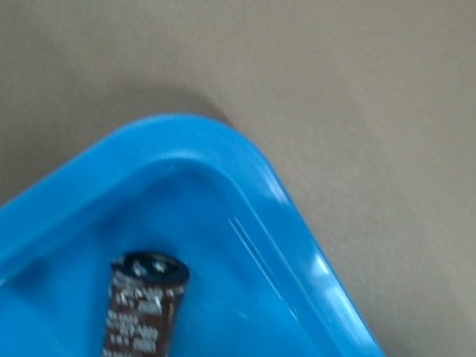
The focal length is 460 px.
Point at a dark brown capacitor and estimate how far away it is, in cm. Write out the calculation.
Position in the image: (140, 337)
Edges: (105, 331), (170, 341)
Size in the image = sqrt((170 - 105)**2 + (341 - 331)**2) = 66 px
Physical size ~ 2.4 cm
Depth = focal length * physical size / size in the image = 460 * 2.4 / 66 = 16.7 cm
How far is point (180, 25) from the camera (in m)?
0.163
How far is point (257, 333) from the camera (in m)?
0.203
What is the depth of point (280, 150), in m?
0.180
